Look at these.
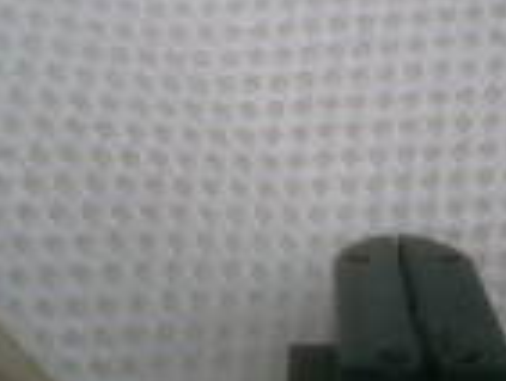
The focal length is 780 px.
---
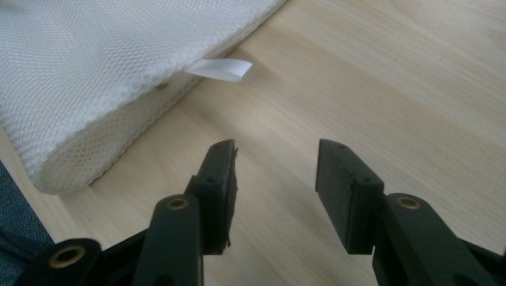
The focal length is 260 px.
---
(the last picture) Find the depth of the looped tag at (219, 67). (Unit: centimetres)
around 16.9 cm
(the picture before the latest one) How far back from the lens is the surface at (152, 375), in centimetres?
around 9.9 cm
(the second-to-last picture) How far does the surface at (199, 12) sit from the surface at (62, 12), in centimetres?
around 2.0 cm
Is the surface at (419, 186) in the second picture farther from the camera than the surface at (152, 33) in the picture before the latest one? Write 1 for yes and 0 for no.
1
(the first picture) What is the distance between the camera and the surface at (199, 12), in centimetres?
around 11.9 cm
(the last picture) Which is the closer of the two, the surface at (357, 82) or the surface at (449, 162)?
the surface at (449, 162)
